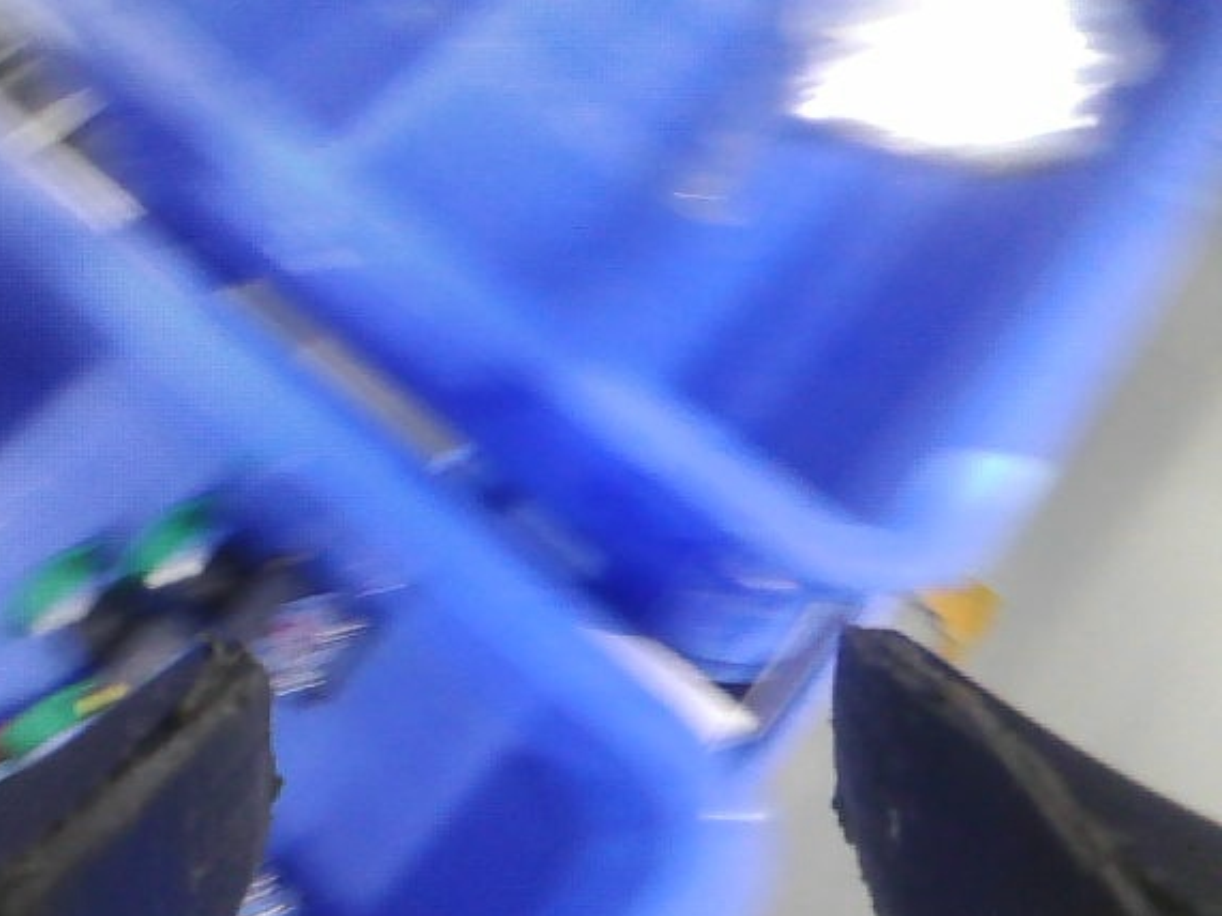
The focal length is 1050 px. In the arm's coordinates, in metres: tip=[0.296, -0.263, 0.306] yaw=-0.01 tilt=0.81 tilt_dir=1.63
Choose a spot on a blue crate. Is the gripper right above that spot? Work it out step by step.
Blue crate: pixel (497, 812)
Going straight down, the gripper lands at: (567, 910)
Error right in the picture ~ -0.023 m
Error up in the picture ~ 0.030 m
Picture right, in the arm's axes = (cos(yaw), sin(yaw)) = (cos(-0.01), sin(-0.01)) = (1.000, -0.010)
Picture up, in the arm's axes = (-sin(yaw), cos(yaw)) = (0.010, 1.000)
Move = error right * picture right + error up * picture up = -0.023 * (1.000, -0.010) + 0.030 * (0.010, 1.000) = (-0.023, 0.030) m
Goal = tip + move = (0.296, -0.263) + (-0.023, 0.030) = (0.273, -0.233) m
Length of the move = sqrt((-0.023)**2 + 0.030**2) = 0.038 m
Lined up (within 0.02 m)? 0.038 >= 0.02, so no
